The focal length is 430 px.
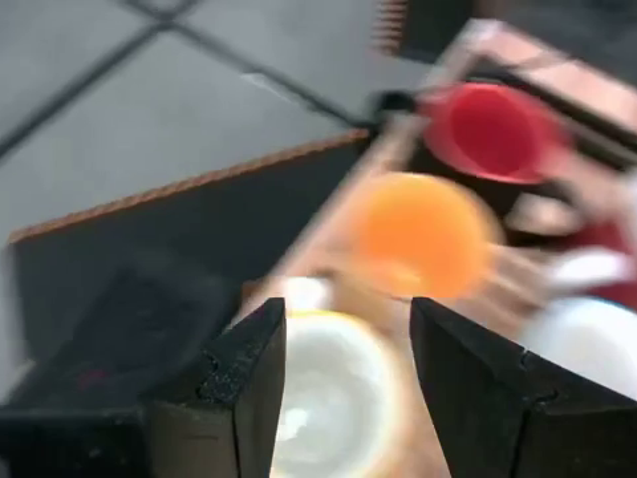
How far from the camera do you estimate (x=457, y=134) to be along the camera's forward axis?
0.305 m

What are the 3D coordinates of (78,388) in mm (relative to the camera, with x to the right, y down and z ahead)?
(-380, 237, 666)

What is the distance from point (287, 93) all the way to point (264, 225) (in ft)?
2.084

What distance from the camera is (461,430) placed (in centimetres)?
7.9

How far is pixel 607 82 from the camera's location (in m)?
0.720

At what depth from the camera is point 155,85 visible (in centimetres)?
153.1

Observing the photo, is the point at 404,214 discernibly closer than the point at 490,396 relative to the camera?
No

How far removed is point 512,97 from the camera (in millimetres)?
311

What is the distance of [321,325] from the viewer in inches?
9.87

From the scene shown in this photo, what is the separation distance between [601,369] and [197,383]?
9.27 inches

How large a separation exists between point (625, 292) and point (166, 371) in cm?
63.7

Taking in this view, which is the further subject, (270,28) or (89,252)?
(270,28)

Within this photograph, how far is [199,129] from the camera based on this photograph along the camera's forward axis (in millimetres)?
1460

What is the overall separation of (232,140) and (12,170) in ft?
2.265

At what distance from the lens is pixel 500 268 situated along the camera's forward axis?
362mm

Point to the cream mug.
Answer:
[327,387]

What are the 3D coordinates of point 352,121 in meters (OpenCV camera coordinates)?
(0.120, -0.419, 1.543)

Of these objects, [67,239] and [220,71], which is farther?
[220,71]
